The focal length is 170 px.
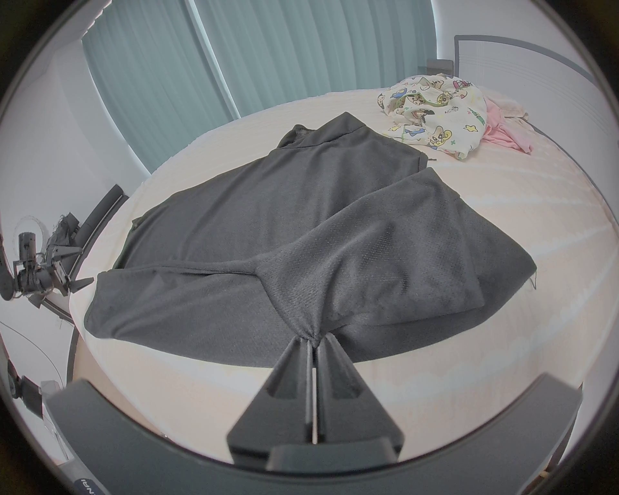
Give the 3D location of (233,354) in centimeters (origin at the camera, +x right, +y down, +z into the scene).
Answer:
(-5.3, 7.4, 9.8)

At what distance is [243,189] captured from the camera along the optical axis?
23.4 cm

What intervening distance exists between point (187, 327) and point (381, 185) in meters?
0.238

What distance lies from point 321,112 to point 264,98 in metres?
1.096

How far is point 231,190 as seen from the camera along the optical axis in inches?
9.50

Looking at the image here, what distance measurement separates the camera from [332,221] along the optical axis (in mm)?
118

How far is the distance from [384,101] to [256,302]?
1.719ft

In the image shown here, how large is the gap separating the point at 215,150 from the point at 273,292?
629 mm

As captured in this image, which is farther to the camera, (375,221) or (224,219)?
(224,219)

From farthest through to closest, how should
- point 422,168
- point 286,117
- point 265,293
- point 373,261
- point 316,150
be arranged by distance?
point 286,117
point 316,150
point 422,168
point 265,293
point 373,261

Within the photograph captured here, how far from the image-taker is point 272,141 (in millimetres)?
367

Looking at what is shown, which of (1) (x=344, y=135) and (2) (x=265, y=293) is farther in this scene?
(1) (x=344, y=135)

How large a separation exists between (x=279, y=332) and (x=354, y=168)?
0.201m

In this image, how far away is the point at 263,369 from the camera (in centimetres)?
9.4

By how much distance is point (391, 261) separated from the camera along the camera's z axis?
100 mm

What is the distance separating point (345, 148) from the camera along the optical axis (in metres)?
0.233

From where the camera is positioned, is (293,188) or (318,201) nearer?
(318,201)

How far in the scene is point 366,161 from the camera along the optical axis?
203 mm

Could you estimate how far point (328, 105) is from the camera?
56.0cm

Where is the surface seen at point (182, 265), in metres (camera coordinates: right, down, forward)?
(-0.148, 0.020, 0.166)

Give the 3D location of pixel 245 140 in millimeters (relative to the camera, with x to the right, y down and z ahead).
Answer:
(-203, -346, 459)

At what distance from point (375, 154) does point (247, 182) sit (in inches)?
7.83

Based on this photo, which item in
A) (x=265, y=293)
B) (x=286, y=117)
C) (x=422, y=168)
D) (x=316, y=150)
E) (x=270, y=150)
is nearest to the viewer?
(x=265, y=293)
